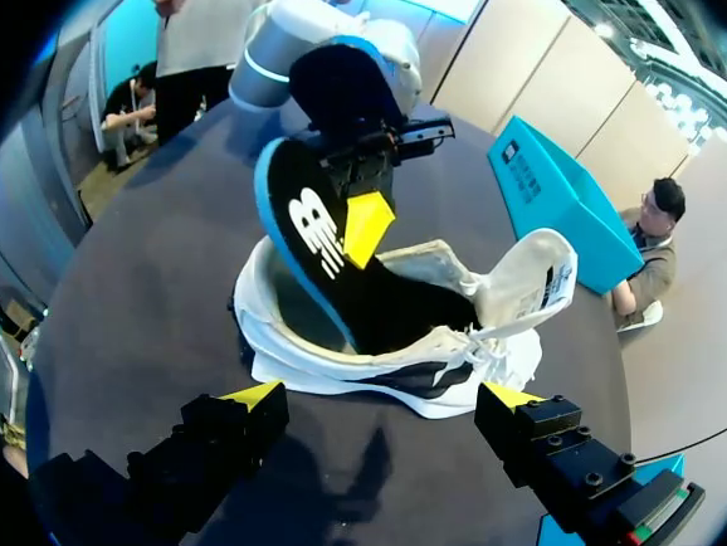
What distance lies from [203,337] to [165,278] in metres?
0.08

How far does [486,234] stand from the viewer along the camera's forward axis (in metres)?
0.39

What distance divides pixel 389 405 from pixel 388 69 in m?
0.27

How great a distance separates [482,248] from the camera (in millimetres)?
364

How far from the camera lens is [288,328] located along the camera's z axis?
5.52 inches

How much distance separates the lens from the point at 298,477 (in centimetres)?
15.9

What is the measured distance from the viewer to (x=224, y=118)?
395 millimetres

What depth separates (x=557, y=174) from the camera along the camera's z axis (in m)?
0.33

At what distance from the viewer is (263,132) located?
38.9 centimetres

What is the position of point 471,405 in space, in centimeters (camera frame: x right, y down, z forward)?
(9.6, 12.0, 20.4)

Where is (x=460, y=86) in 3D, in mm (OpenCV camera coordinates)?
(656, -1347, 1450)

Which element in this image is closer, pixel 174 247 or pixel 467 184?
pixel 174 247

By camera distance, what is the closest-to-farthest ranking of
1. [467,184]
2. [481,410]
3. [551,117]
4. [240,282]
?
[481,410]
[240,282]
[467,184]
[551,117]

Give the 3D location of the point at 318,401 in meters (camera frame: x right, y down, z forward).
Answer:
(-0.039, 0.106, 0.199)

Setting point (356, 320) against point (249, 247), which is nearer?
point (356, 320)

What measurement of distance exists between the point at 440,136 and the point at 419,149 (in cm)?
2.1

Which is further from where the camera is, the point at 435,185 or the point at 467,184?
the point at 467,184

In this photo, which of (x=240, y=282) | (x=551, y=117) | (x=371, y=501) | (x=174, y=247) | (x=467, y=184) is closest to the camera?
(x=240, y=282)

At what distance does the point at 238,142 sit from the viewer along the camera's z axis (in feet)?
1.18

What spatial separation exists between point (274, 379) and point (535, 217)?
442 millimetres

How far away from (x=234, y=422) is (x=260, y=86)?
1.134 ft

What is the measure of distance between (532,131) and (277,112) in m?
0.61

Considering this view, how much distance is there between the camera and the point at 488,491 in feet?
0.58
